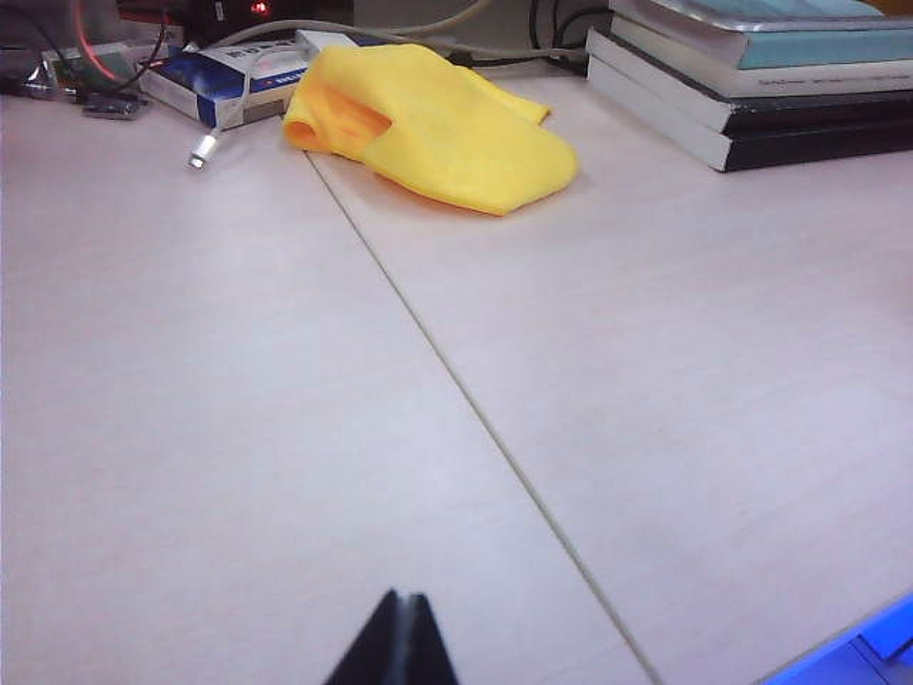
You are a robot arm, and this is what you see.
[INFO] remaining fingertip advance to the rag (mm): 396
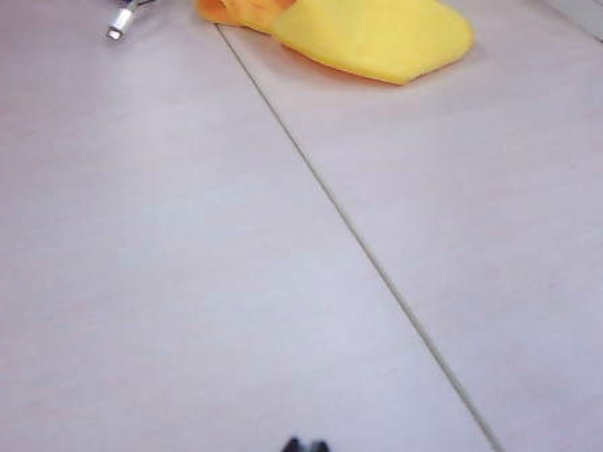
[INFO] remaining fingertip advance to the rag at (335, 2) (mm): 396
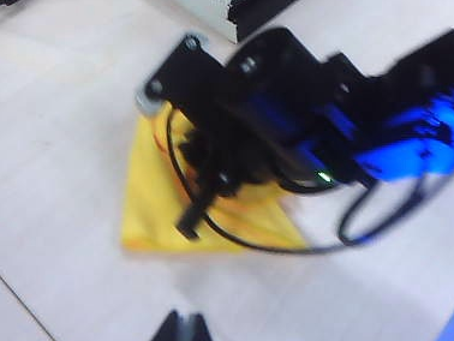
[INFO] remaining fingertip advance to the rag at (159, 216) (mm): 291
